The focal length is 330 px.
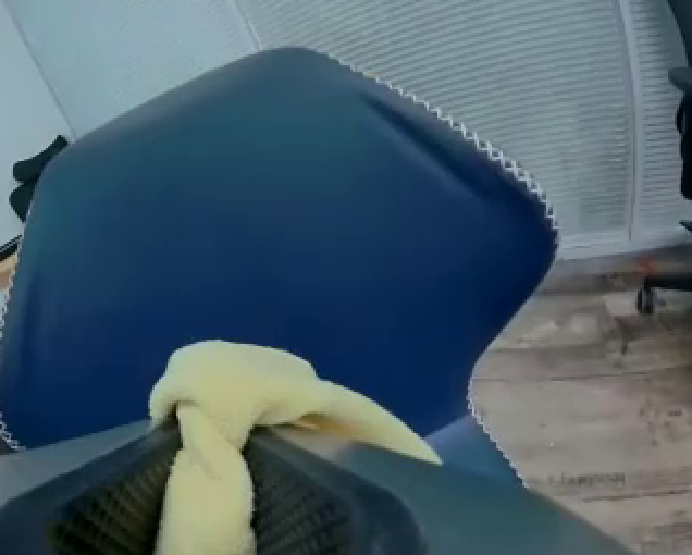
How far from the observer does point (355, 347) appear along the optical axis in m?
0.262

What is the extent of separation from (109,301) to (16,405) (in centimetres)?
12.4

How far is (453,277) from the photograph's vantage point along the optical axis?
255 mm

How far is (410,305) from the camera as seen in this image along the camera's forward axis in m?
0.259

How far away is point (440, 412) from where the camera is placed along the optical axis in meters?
0.337

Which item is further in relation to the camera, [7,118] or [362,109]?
[7,118]

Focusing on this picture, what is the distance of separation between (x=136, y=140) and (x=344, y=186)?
160 millimetres

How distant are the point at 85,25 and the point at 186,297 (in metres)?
1.490

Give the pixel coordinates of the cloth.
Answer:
(212, 523)

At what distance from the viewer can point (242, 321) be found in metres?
0.232

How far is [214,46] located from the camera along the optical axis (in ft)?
2.885

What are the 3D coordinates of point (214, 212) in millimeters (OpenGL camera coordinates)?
(-89, 46, -214)

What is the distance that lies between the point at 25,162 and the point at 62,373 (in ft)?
5.389

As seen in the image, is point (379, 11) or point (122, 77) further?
point (122, 77)

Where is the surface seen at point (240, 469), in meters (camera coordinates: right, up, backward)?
(-0.029, -0.061, -0.093)

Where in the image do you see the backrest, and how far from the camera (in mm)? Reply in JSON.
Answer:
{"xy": [260, 229], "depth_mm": 222}

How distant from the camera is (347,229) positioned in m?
0.234

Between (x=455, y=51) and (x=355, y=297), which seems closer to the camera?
(x=355, y=297)

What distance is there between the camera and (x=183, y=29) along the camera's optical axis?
844 mm
